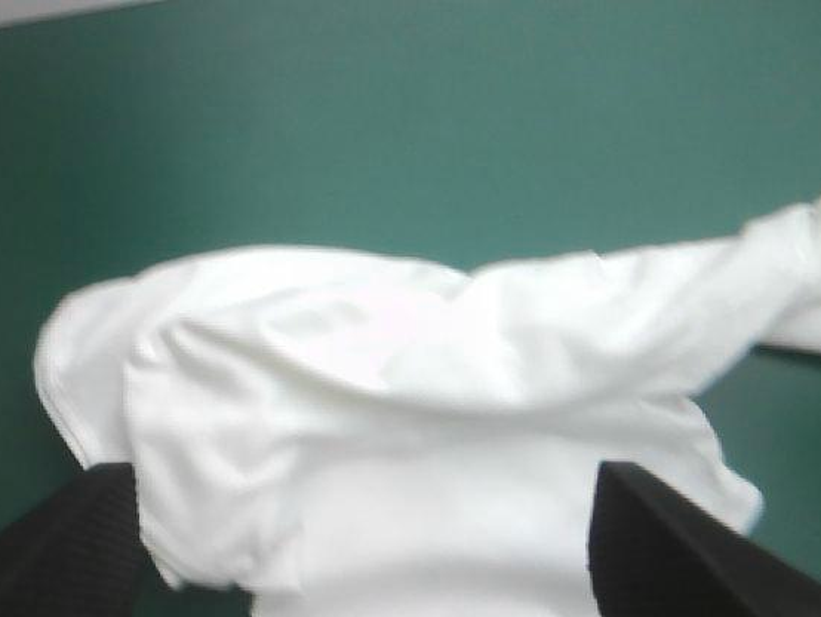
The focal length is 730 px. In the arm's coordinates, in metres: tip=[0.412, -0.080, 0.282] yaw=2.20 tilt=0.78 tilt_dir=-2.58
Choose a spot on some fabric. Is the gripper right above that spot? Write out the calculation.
Fabric: pixel (366, 438)
Going straight down, the gripper lands at: (344, 592)
Gap right in the picture: about 0.010 m
Gap up in the picture: about 0.065 m
Picture right, in the arm's axes = (cos(yaw), sin(yaw)) = (cos(2.20), sin(2.20)) = (-0.589, 0.808)
Picture up, in the arm's axes = (-sin(yaw), cos(yaw)) = (-0.808, -0.589)
Move = gap right * picture right + gap up * picture up = 0.010 * (-0.589, 0.808) + 0.065 * (-0.808, -0.589) = (-0.058, -0.030) m
Target = tip + move = (0.412, -0.080) + (-0.058, -0.030) = (0.354, -0.110) m
Distance to move = sqrt((-0.058)^2 + (-0.030)^2) = 0.065 m
Lined up (within 0.02 m)? 0.065 >= 0.02, so no
